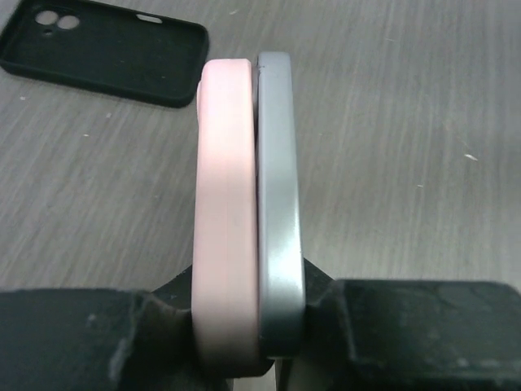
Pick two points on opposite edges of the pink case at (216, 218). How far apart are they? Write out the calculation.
Real size ≈ 1.2 cm
Endpoints: (194, 220), (255, 216)
Apparent size = √((255 - 194)² + (220 - 216)²) = 61 px
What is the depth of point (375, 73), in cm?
27.1
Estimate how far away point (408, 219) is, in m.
0.23
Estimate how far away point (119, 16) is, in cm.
26.0
